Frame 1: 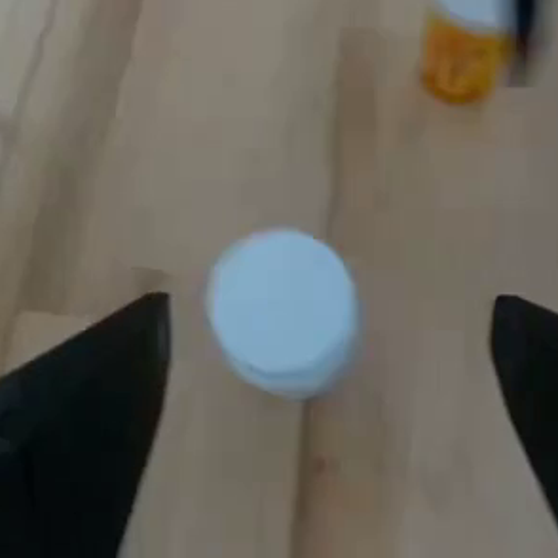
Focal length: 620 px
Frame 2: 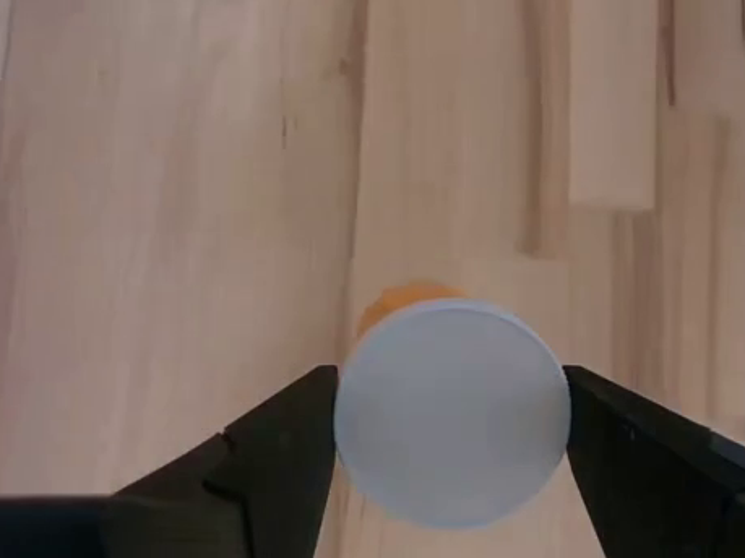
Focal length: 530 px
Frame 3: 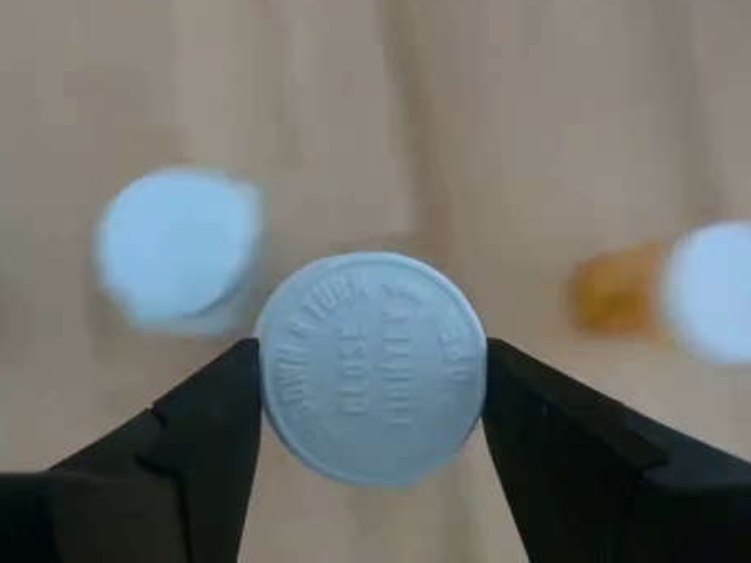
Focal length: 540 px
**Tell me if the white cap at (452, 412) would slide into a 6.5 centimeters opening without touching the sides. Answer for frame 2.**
yes

